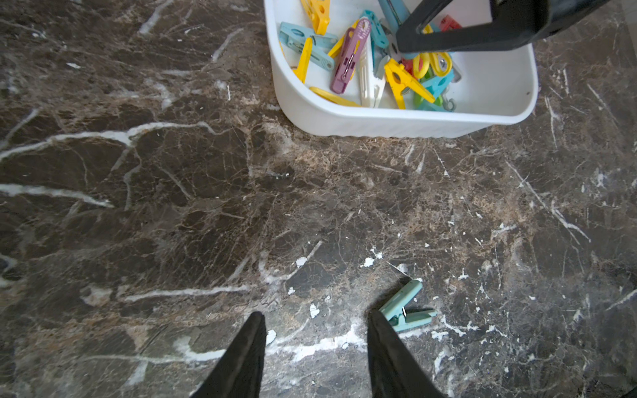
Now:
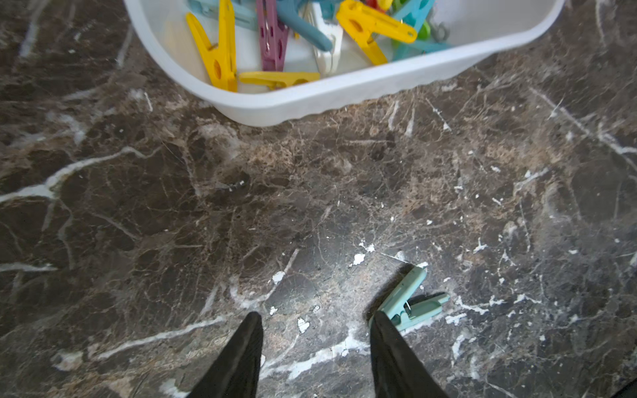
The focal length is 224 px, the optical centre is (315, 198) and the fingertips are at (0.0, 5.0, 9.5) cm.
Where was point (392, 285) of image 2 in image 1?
[392, 292]
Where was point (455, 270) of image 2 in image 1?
[443, 291]
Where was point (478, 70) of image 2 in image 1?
[472, 139]
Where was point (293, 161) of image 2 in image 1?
[330, 168]
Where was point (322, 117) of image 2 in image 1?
[357, 141]
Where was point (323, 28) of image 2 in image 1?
[372, 79]
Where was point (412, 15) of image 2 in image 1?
[432, 88]
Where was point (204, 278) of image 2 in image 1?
[239, 247]
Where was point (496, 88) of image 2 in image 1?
[483, 155]
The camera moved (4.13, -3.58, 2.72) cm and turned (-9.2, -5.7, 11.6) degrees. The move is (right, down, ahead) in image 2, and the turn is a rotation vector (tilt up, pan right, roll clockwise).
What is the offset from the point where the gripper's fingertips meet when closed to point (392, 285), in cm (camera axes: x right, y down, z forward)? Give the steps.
In image 1: (392, 292)
Lens distortion: small
Without the rotation = (392, 292) rotated by (9.2, 5.7, -11.6) degrees = (427, 236)
Disparity in y = 236 - 285 = -49 px
Pixels from centre = 236 - 198 = 38 px
Depth = (focal length * move down - pixels from centre * move ahead) / disparity = (224 * (-3.58) - 38 * 2.72) / (-49) = (-801.92 - 103.36) / (-49) = -905.28 / (-49) = 18.5 cm
Right of the camera ~ 6.4 cm
Down from the camera ~ 6.7 cm
Offset = (right, down, depth) - fingertips = (6.4, 6.7, 18.5) - (0.0, 5.0, 9.5) = (6.4, 1.7, 9.0) cm
If I closed now, would that point be between the fingertips? no
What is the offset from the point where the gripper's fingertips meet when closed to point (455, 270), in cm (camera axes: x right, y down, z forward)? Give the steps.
In image 1: (443, 291)
Lens distortion: small
Without the rotation = (443, 291) rotated by (9.2, 5.7, -11.6) degrees = (481, 226)
Disparity in y = 226 - 270 = -44 px
Pixels from centre = 226 - 198 = 28 px
Depth = (focal length * move down - pixels from centre * move ahead) / disparity = (224 * (-3.58) - 28 * 2.72) / (-44) = (-801.92 - 76.16) / (-44) = -878.08 / (-44) = 20.0 cm
Right of the camera ~ 12.6 cm
Down from the camera ~ 6.0 cm
Offset = (right, down, depth) - fingertips = (12.6, 6.0, 20.0) - (0.0, 5.0, 9.5) = (12.6, 1.0, 10.5) cm
If I closed now, would that point be between the fingertips? no
